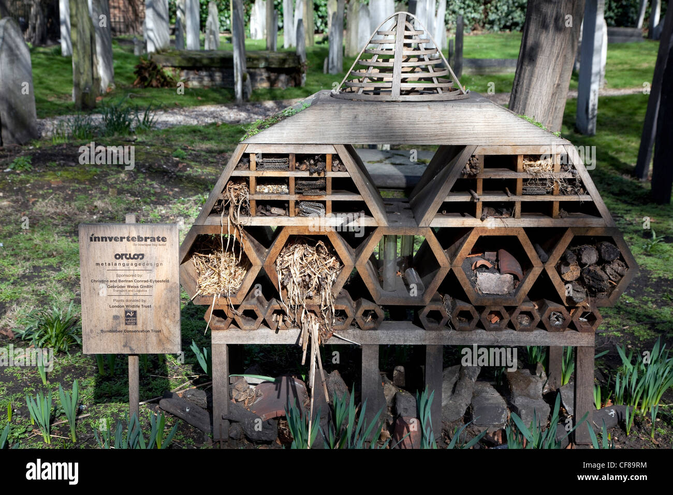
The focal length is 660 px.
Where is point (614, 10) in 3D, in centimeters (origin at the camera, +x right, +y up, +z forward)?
(919, 784, 2183)

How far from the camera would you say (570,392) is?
4.04 metres

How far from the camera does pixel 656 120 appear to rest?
29.8 ft

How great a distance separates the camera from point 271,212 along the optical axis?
356cm

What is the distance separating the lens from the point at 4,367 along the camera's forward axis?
4.65 metres

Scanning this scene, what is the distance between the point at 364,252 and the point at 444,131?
2.49ft

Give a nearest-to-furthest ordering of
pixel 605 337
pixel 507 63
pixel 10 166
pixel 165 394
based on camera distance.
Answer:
1. pixel 165 394
2. pixel 605 337
3. pixel 10 166
4. pixel 507 63

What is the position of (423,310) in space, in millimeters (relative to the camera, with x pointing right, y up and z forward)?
(488, -357, 3715)

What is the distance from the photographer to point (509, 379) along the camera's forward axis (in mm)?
4188

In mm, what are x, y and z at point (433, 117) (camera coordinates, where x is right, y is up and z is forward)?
(503, 676, 3443)

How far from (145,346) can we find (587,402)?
99.2 inches

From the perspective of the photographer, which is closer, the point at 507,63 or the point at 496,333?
the point at 496,333

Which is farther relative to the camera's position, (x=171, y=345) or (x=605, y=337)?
(x=605, y=337)

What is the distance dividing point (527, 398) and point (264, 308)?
5.62ft

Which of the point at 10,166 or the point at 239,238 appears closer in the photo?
the point at 239,238

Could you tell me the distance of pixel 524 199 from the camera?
3.45 meters

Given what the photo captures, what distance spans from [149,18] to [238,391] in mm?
11216

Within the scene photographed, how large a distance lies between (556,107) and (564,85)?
8.3 inches

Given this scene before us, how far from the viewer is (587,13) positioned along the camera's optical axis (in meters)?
10.6

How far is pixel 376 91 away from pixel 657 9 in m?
18.6

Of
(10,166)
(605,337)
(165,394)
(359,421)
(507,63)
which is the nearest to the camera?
(359,421)

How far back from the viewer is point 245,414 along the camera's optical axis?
3816mm

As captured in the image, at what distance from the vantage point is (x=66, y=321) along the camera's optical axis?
488 centimetres
